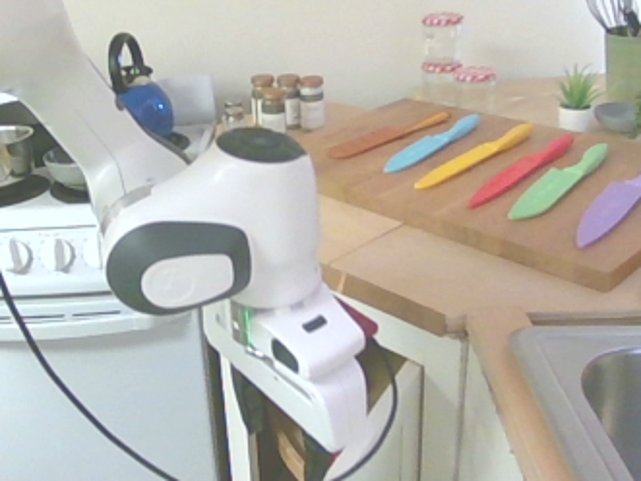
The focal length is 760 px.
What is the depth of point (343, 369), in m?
0.613
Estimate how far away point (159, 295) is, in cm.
56.9
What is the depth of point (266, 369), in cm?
68.1
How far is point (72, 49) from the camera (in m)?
0.556
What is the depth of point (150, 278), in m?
0.560
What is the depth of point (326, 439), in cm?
63.1
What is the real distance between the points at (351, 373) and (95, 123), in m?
0.291
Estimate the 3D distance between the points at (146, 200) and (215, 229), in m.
0.060
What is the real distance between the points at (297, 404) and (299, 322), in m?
0.085
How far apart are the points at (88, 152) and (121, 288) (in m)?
0.130
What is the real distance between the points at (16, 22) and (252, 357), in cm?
37.7
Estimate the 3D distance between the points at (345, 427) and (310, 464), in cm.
9.1
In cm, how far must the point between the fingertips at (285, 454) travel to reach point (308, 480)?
5.4
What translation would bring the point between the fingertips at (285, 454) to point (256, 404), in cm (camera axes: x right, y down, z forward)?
-2.8, -4.8, 1.0
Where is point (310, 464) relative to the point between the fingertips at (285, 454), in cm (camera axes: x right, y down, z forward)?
1.8, -1.3, -6.6
